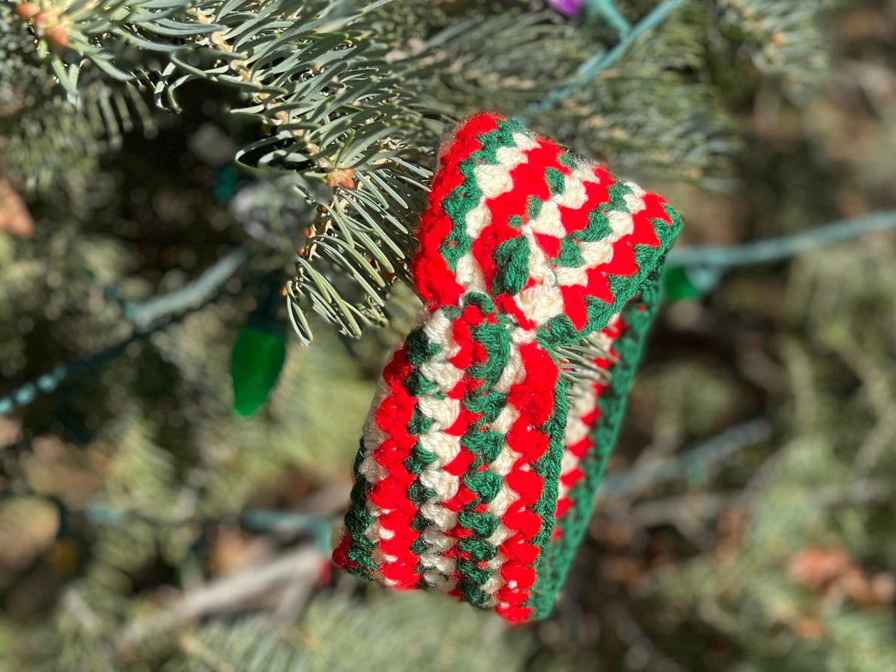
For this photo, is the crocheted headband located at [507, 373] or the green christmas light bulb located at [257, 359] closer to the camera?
the crocheted headband
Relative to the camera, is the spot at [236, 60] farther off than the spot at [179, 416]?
no
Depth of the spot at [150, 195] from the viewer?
114.8 cm
